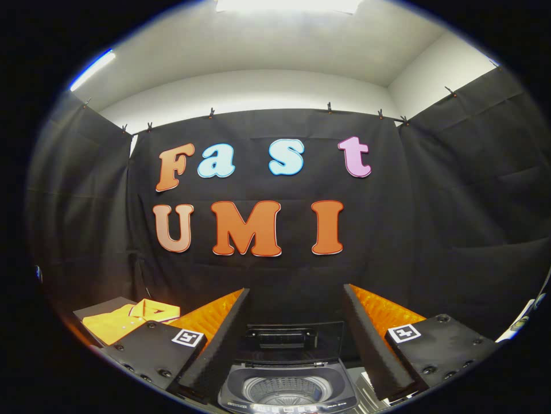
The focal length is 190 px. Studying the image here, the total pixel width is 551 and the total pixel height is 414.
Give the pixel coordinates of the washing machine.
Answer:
(287, 388)

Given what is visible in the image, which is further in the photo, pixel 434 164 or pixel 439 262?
pixel 434 164

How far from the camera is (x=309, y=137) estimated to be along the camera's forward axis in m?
1.079

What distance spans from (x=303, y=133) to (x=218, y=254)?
3.150ft

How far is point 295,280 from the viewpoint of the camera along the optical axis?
900 mm

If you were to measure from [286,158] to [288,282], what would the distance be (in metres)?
0.780

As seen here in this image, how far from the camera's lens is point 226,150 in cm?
110.9

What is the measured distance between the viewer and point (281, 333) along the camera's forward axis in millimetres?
413

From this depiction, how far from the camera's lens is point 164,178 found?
3.665 feet

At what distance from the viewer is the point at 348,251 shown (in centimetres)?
89.5

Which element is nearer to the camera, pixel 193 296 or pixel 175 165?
pixel 193 296

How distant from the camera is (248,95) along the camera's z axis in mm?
1937

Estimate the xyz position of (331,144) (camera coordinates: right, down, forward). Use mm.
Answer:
(330, -439, 1051)

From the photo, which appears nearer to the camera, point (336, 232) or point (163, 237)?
point (336, 232)

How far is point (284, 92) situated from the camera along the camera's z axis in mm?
1960

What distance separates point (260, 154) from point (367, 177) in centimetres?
64.4

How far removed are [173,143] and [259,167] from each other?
0.750m

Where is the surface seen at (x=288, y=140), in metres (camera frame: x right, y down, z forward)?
(0.073, -0.463, 1.079)

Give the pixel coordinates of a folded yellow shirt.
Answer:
(123,319)
